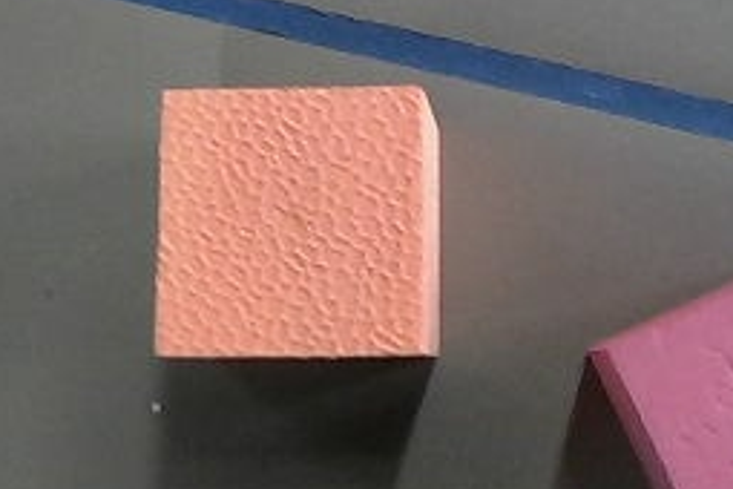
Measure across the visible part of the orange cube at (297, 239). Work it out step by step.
Physical span ≈ 6.0 cm
Opposite edges: (297, 87), (297, 358)
Span in the image = 358 - 87 = 271 px
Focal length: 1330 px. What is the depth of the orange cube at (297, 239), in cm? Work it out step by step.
Depth = focal length * physical span / span in the image = 1330 * 6.0 / 271 = 29.4 cm
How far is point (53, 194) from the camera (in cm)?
36.0
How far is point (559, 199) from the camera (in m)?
0.350
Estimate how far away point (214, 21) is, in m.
0.362
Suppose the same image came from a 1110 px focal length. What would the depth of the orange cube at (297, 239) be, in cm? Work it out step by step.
Depth = focal length * physical span / span in the image = 1110 * 6.0 / 271 = 24.6 cm
